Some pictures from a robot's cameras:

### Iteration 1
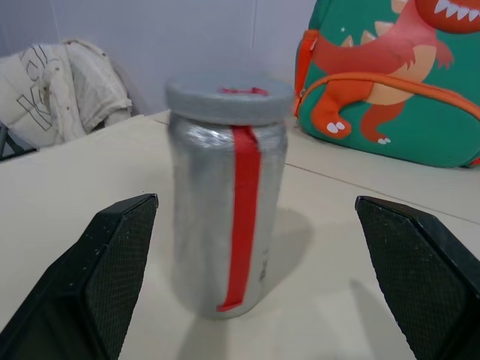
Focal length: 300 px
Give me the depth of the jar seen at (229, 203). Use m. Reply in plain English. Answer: Roughly 0.115 meters.
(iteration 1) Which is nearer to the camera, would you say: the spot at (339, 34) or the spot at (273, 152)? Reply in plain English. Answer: The spot at (273, 152), it seems.

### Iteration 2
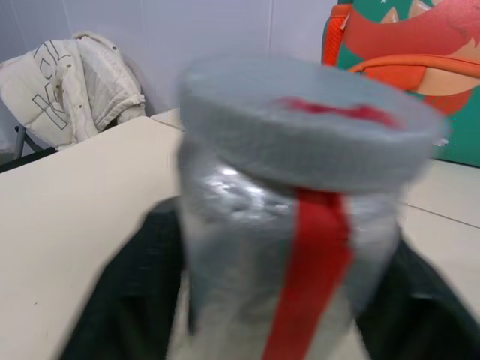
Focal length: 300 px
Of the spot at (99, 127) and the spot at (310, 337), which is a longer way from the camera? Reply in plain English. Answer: Probably the spot at (99, 127).
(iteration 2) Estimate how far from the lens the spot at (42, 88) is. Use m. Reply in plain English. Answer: 0.805 meters or so.

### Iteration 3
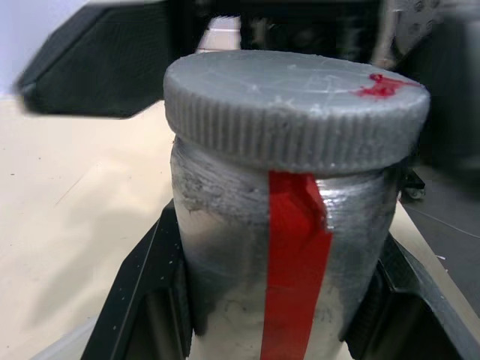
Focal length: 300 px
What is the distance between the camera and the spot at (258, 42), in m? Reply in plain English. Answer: 0.103 meters from the camera.
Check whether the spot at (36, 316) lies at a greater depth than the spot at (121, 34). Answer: yes
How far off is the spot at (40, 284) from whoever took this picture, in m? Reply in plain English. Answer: Somewhere near 0.245 meters.
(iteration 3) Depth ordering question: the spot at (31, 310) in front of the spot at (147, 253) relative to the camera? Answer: no
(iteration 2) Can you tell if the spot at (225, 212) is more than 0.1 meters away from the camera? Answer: no

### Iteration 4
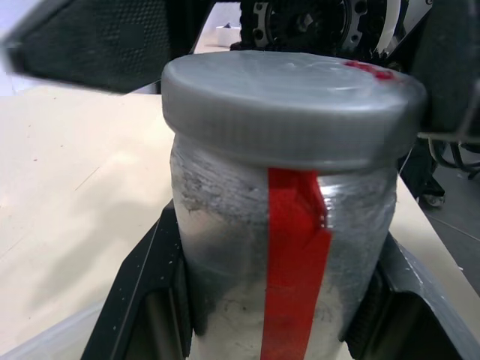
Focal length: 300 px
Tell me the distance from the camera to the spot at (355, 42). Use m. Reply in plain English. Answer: Maybe 0.101 meters.
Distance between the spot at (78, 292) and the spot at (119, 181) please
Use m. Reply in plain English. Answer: Looks like 0.169 meters.
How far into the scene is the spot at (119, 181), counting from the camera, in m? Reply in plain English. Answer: About 0.372 meters from the camera.
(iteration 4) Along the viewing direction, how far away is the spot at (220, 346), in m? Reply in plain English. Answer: Somewhere near 0.066 meters.
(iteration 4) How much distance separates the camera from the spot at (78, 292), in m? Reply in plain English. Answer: Approximately 0.229 meters.
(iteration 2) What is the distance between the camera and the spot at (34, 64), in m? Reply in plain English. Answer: The depth is 0.794 meters.
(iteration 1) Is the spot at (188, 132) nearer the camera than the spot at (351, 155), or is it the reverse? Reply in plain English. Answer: Closer: the spot at (188, 132)
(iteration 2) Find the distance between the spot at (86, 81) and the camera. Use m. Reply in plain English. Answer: Roughly 0.759 meters.
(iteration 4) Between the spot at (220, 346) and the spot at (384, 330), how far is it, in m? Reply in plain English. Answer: It's about 0.035 meters.
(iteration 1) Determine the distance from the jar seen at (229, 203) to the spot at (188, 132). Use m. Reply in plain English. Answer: My estimate is 0.031 meters.
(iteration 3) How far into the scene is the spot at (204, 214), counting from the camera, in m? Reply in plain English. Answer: Its depth is about 0.056 meters.
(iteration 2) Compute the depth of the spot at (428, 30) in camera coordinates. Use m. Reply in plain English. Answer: Depth: 0.278 meters.
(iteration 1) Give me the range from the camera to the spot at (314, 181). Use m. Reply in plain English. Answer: Estimated at 0.282 meters.
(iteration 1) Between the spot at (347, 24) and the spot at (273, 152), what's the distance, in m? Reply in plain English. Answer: ~0.326 meters
